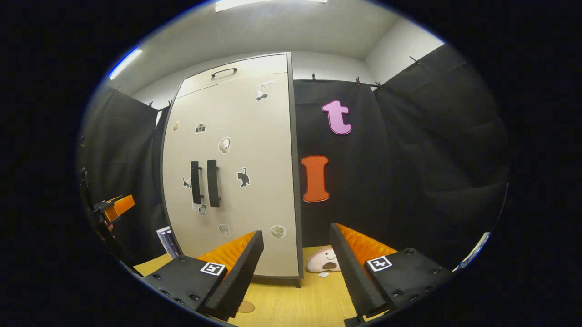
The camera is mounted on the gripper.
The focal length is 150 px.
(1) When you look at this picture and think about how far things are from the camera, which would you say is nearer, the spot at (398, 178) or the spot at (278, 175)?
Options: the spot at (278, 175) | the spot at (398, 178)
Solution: the spot at (278, 175)
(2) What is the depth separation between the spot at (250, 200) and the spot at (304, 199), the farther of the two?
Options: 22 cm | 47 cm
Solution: 47 cm
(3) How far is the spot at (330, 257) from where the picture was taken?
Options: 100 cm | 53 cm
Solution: 53 cm
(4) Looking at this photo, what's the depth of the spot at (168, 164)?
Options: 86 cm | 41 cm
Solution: 41 cm
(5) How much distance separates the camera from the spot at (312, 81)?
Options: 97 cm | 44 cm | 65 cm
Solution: 97 cm
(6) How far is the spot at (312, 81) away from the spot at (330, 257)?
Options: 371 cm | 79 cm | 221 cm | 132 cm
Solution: 132 cm
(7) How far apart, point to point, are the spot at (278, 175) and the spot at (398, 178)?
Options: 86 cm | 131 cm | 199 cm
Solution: 86 cm
